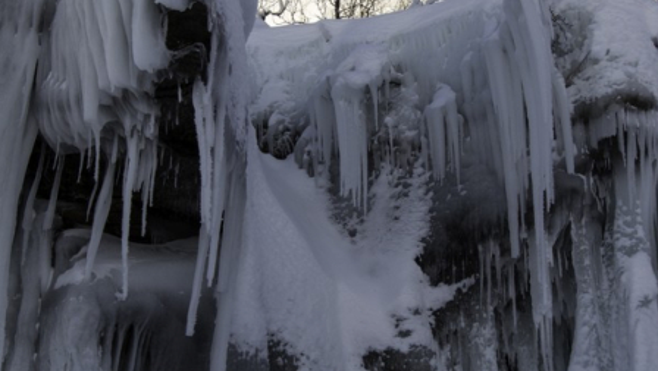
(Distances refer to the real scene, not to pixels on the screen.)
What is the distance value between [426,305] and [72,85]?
3029 millimetres

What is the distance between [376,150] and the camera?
18.7 ft

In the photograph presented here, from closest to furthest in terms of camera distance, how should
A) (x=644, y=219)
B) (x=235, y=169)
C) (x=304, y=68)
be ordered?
(x=235, y=169) < (x=644, y=219) < (x=304, y=68)

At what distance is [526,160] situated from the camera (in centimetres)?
519

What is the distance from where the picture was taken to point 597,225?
5.15 m

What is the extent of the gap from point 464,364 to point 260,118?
104 inches

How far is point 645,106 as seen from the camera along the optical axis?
16.6 ft

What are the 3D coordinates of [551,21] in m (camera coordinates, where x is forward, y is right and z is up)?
(5.35, 1.67, 1.23)

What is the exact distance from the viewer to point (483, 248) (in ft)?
17.9

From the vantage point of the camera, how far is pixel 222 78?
3731 mm

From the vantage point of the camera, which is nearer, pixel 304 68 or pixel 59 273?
pixel 59 273

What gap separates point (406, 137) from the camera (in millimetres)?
5637

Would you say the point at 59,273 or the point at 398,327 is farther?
the point at 398,327

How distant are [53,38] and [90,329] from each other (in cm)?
170

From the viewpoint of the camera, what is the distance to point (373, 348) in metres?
5.15

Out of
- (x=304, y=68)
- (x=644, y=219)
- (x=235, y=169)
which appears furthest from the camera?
(x=304, y=68)

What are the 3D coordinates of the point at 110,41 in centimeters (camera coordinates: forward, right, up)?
(345, -106, 70)

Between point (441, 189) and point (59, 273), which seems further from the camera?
point (441, 189)

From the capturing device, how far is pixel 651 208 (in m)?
5.01

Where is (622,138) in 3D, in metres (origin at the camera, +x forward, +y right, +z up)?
(5.06, 2.09, 0.33)

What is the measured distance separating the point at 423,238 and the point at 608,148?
151 centimetres

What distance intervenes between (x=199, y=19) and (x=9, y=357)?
7.67 feet

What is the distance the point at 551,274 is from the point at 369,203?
152cm
